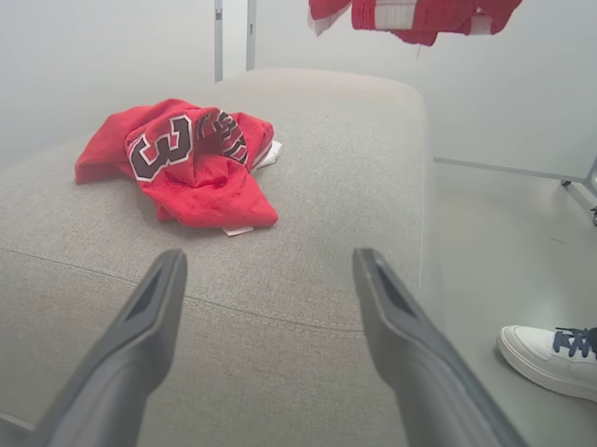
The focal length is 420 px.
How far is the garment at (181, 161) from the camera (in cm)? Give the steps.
Real size ≈ 9.6 cm
Endpoints: (170, 218), (194, 105)
Size in the image = √((194 − 170)² + (218 − 105)²) = 116 px
Depth = focal length × real size / size in the image = 420 × 9.6 / 116 = 34.8 cm
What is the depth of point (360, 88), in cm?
87.0
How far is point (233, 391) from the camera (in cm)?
31.2
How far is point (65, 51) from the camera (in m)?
0.803
